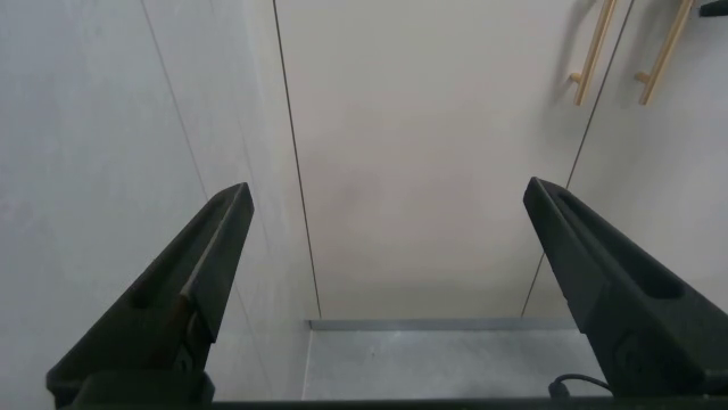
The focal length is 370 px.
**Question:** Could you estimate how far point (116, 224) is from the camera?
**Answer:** 7.6 inches.

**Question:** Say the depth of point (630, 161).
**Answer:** 21.2 inches.

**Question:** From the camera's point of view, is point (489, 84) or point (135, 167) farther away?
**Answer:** Point (489, 84).

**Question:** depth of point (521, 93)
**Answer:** 18.2 inches.

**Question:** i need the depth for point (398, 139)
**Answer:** 19.7 inches.

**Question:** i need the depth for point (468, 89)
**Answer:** 18.0 inches.

